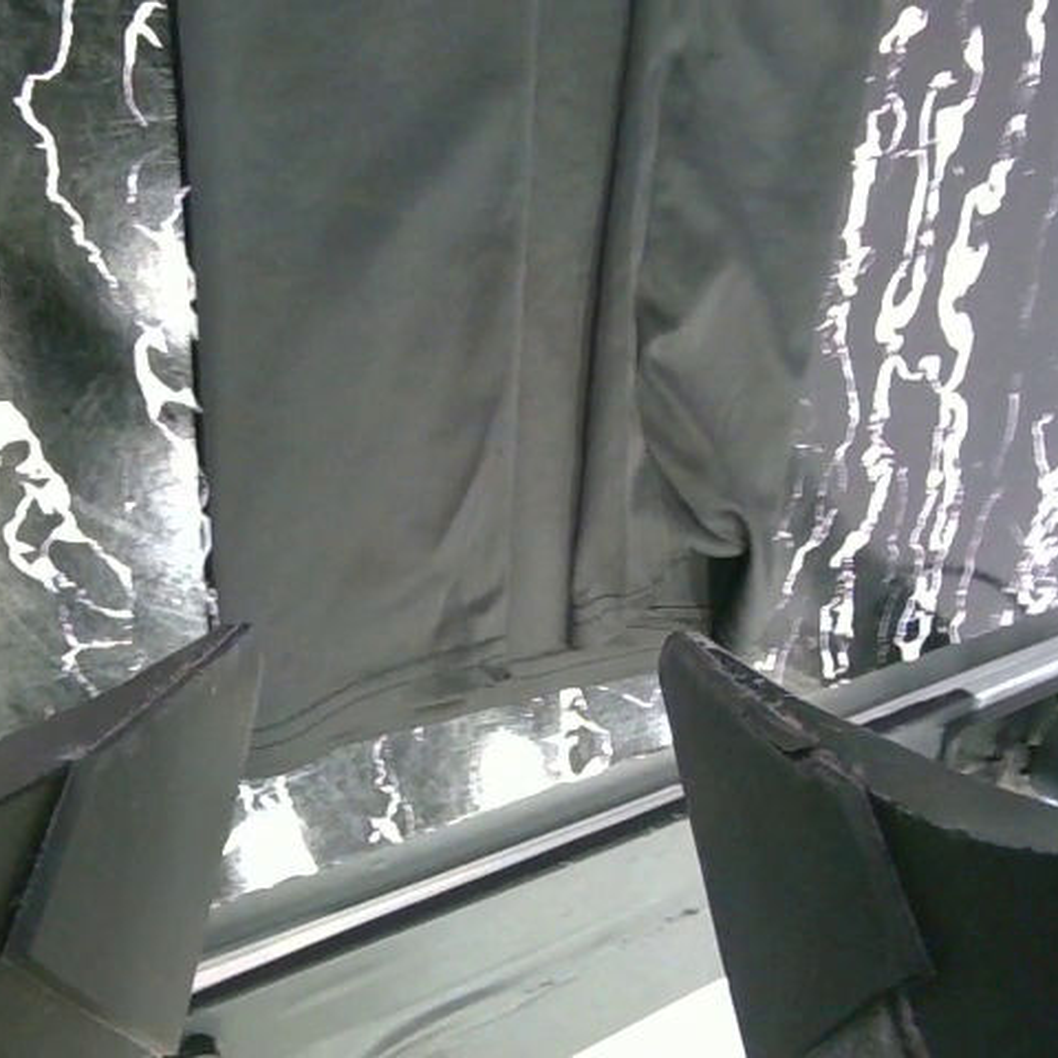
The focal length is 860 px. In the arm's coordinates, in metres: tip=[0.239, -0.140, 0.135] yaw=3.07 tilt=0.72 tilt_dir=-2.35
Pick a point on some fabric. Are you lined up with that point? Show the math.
Fabric: at (508, 241)
Spot straight below the gripper: (251, 477)
Gap right in the picture: about 0.083 m
Gap up in the picture: about 0.067 m
Picture right, in the arm's axes = (cos(yaw), sin(yaw)) = (cos(3.07), sin(3.07)) = (-0.997, 0.072)
Picture up, in the arm's axes = (-sin(yaw), cos(yaw)) = (-0.072, -0.997)
Move = gap right * picture right + gap up * picture up = 0.083 * (-0.997, 0.072) + 0.067 * (-0.072, -0.997) = (-0.088, -0.061) m
Goal = tip + move = (0.239, -0.140) + (-0.088, -0.061) = (0.151, -0.201) m
Length of the move = sqrt((-0.088)^2 + (-0.061)^2) = 0.107 m
Lined up (within 0.02 m)? 0.107 >= 0.02, so no
